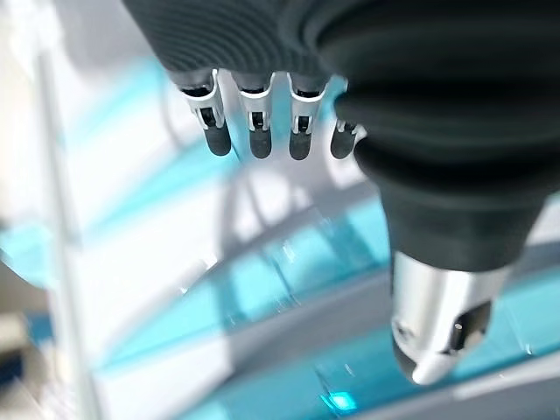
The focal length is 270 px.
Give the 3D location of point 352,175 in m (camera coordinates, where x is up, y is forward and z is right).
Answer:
(0.032, 0.154, 0.044)

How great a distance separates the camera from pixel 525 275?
0.121m

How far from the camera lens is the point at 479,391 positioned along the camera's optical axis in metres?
0.116

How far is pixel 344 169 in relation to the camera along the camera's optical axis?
0.156m

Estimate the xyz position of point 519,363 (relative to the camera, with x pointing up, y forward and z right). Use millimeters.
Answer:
(-56, 115, 103)

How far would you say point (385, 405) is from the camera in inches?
4.90

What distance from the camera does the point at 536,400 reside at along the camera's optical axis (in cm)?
11.0

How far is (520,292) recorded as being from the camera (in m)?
0.121

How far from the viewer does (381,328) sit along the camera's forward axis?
0.430 ft

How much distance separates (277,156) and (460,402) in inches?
6.10

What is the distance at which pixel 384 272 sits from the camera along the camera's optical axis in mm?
136

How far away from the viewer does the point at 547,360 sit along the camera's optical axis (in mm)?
112

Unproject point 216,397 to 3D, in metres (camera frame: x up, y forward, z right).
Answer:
(-0.089, 0.145, -0.032)
